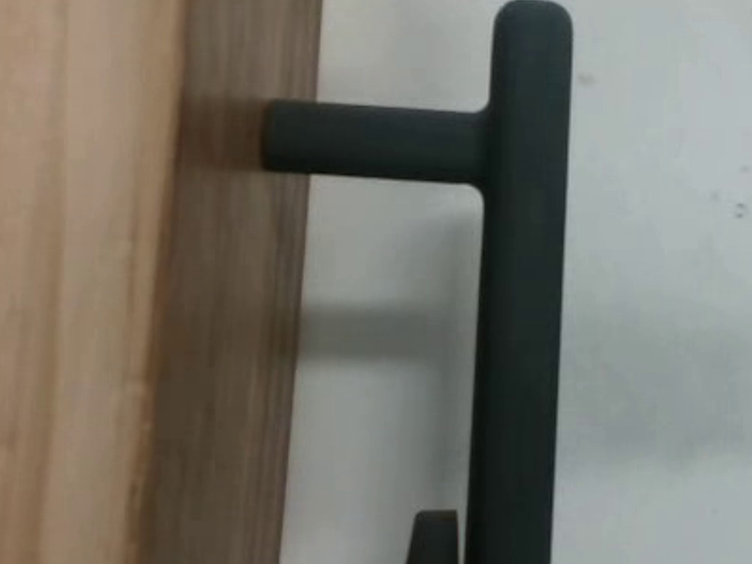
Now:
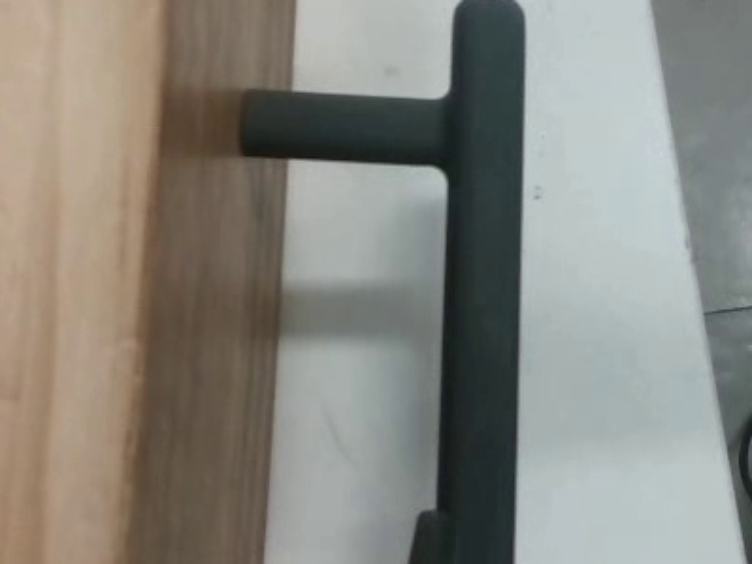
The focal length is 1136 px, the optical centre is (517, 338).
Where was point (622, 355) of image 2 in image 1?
out of view
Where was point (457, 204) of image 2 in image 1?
moved
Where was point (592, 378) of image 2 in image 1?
out of view
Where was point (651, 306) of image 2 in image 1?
out of view
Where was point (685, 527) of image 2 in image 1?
out of view
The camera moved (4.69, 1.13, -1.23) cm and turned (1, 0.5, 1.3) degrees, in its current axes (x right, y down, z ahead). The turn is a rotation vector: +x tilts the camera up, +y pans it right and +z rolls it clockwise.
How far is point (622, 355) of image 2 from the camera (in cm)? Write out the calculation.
In image 1: out of view, so can't triangulate
Depth ≈ 28.9 cm
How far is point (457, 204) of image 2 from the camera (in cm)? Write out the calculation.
In image 1: it moved, so can't triangulate
Depth ≈ 21.3 cm
